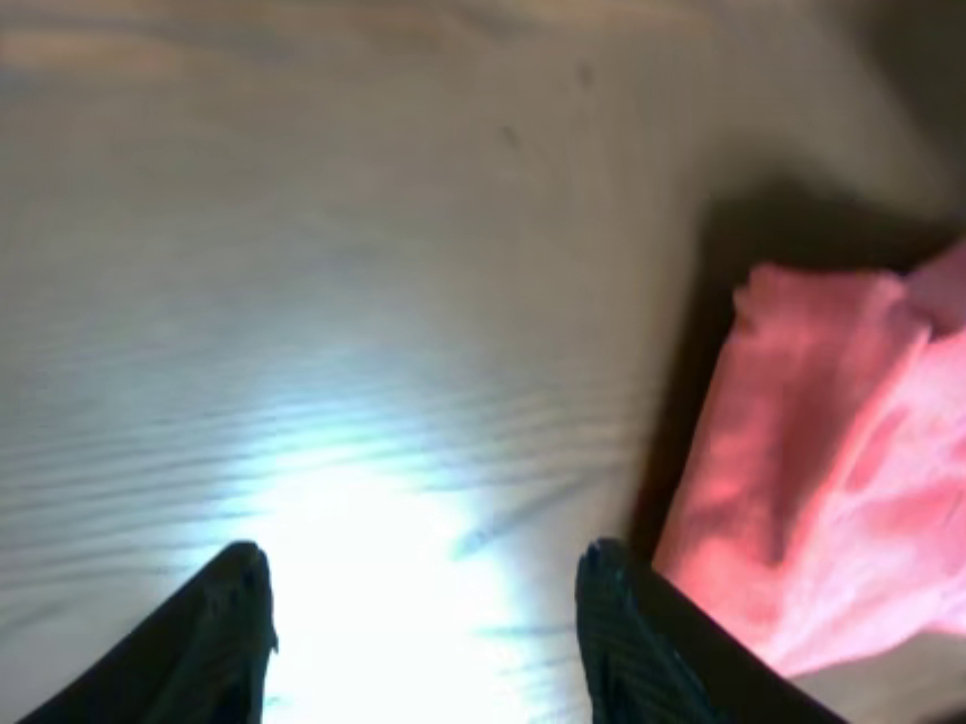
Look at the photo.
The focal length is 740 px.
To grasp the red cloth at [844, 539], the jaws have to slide right.
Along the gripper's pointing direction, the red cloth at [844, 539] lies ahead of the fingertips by 0.14 m.
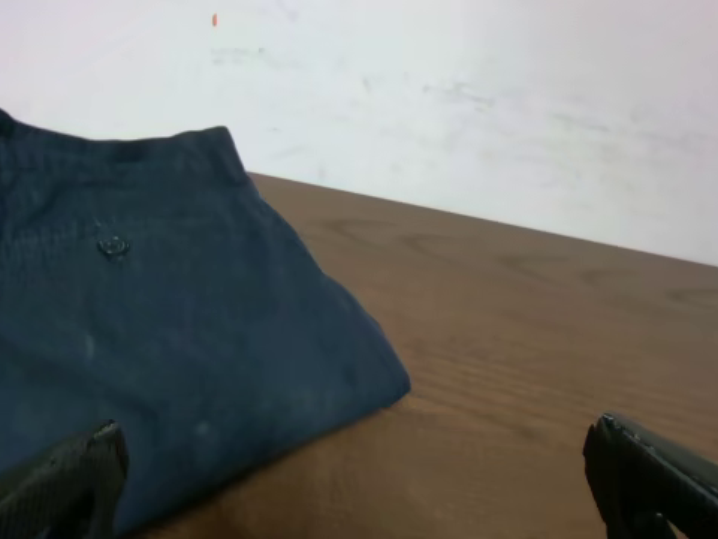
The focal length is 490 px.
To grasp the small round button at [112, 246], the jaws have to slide left.
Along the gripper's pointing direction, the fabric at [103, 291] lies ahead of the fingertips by 0.14 m.
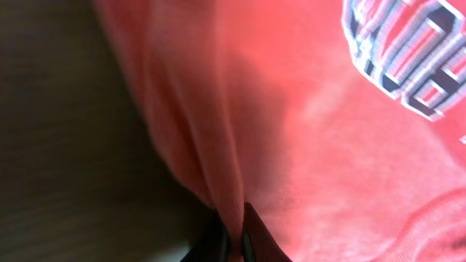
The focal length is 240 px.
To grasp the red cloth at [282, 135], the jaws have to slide right.
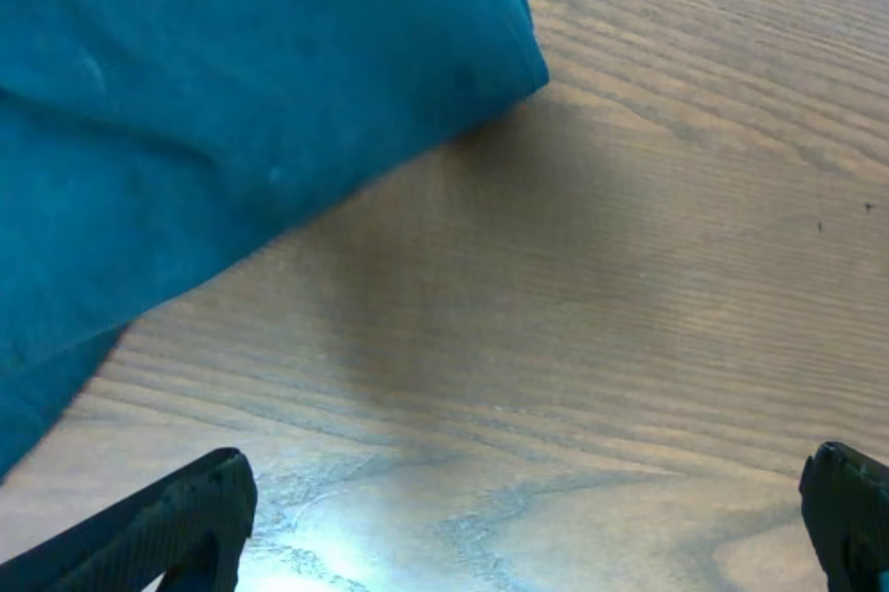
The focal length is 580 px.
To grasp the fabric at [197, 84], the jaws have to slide left.
